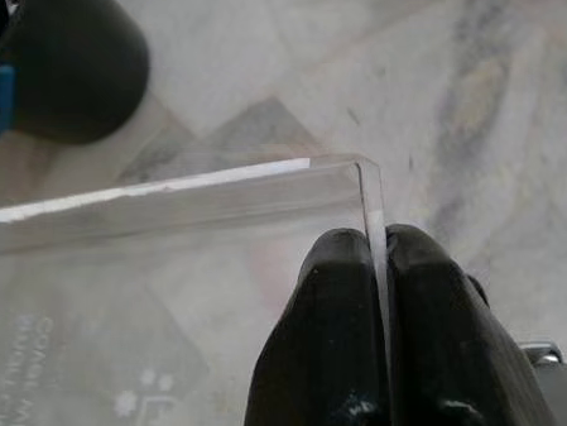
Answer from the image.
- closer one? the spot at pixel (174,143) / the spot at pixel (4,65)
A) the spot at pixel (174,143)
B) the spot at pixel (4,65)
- B)
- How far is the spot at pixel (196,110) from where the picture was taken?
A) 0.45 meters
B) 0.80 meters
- B)
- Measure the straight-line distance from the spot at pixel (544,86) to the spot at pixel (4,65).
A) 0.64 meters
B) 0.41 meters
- A)
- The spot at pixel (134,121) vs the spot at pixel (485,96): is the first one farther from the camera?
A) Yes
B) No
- A)
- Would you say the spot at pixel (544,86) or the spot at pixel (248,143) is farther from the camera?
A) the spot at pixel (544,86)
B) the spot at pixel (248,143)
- B)
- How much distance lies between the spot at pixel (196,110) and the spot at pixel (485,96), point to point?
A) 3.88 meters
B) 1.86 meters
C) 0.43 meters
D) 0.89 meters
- C)
